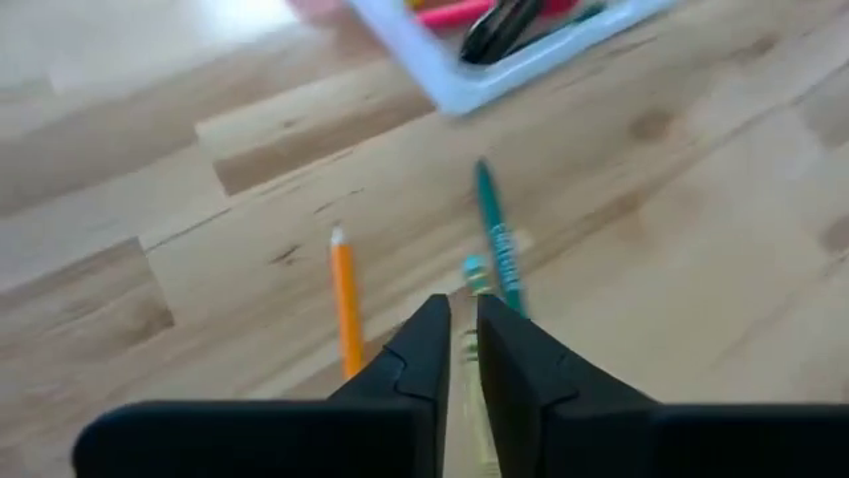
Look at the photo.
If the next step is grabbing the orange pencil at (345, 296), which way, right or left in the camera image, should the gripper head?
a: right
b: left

b

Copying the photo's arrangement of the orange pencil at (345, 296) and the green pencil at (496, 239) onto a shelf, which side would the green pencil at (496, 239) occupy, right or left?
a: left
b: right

b

